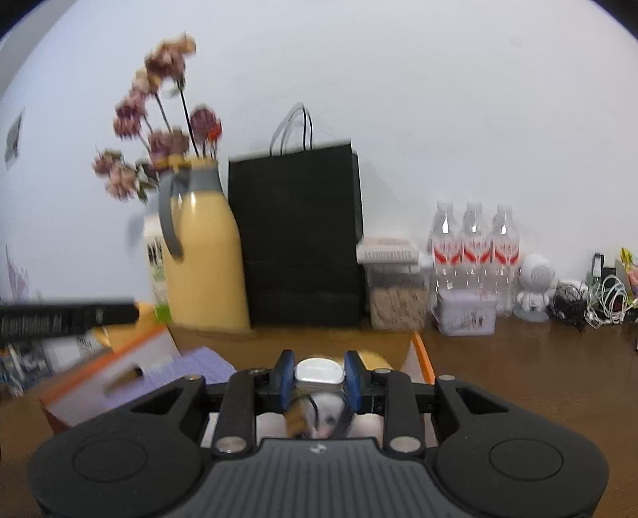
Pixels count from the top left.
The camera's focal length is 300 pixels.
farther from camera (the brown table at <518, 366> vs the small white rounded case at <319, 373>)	The brown table.
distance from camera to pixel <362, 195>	58 centimetres.
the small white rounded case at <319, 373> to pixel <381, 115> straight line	58 centimetres.
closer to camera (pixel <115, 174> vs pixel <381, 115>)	Pixel <115, 174>.
